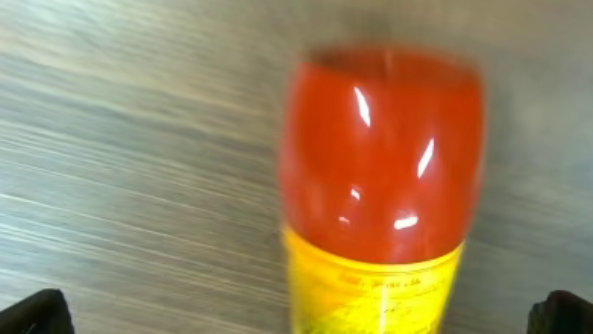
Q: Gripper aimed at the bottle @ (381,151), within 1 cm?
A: No
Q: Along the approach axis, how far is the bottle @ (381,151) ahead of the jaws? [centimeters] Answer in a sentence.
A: To be level with the bottle @ (381,151), the gripper must still advance 4.7 cm.
